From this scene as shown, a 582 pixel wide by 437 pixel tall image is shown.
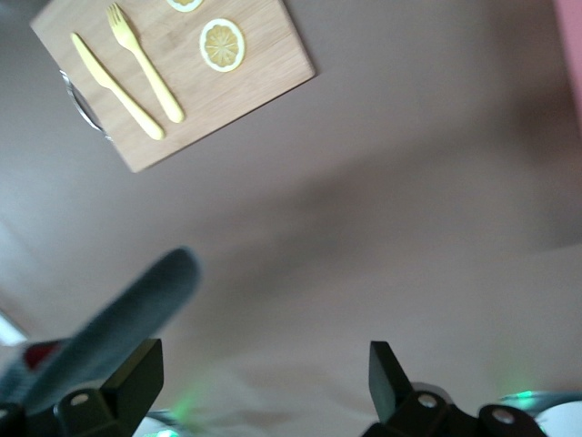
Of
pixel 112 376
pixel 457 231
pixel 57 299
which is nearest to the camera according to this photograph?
pixel 112 376

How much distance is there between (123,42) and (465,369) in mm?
726

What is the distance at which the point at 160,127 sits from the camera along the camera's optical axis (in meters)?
0.513

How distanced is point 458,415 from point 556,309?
51.5 cm

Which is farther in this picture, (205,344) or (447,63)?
(205,344)

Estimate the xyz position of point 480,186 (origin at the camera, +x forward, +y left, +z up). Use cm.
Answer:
(44.1, -23.6, 4.3)

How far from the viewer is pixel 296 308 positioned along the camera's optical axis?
63.4cm

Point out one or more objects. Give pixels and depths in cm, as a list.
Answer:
- blurred cloth (119, 328): 30.0 cm
- board (181, 83): 47.1 cm

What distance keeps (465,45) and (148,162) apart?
461 mm

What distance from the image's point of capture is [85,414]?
0.098 m

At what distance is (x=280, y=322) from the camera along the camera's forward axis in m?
0.664

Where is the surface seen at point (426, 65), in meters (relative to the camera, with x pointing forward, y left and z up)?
(0.393, -0.150, 0.174)

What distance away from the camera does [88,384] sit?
268 mm

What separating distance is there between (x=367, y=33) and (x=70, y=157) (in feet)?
1.717

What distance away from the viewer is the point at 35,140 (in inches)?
23.83

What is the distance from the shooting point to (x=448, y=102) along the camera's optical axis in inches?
15.95

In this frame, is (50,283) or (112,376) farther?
(50,283)

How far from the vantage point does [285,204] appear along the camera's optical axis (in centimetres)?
53.2
